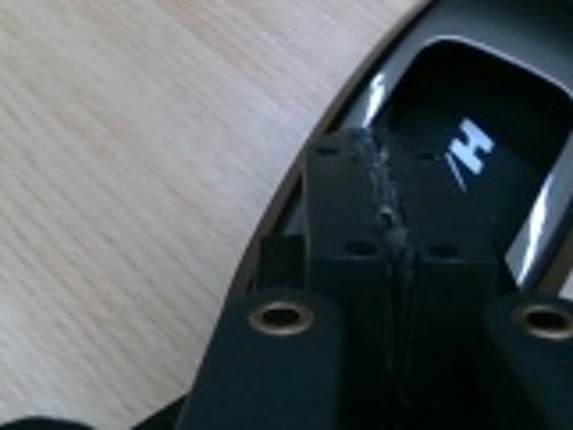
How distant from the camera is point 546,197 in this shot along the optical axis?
0.094m

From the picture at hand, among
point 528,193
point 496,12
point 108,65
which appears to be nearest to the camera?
point 528,193

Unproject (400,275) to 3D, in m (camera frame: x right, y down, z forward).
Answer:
(0.012, 0.006, 0.078)

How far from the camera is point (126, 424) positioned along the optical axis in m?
0.109

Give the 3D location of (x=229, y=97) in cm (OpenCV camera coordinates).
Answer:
(-1.0, -2.1, 13.5)

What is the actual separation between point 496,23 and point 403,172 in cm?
4.0

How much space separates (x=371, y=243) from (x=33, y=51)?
88 millimetres

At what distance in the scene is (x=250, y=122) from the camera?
13.3 centimetres

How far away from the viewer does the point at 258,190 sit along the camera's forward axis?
0.414 feet

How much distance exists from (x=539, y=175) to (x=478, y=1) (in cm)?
3.2

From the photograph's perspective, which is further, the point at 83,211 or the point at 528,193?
the point at 83,211

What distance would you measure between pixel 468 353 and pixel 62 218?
0.239 ft

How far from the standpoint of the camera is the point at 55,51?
14.0 centimetres

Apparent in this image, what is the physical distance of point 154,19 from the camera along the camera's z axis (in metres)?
0.143

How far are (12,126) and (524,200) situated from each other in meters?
0.086

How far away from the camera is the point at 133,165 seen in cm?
12.8

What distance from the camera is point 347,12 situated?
14.4 cm

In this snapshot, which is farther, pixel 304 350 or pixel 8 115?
pixel 8 115

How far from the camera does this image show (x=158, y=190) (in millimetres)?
126

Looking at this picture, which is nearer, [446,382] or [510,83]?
[446,382]

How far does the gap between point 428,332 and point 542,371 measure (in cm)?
1.4

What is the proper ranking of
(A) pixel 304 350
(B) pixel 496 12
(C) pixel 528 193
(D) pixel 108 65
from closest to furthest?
(A) pixel 304 350, (C) pixel 528 193, (B) pixel 496 12, (D) pixel 108 65

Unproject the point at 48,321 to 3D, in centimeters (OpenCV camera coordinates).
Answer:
(-3.5, 1.6, 11.6)
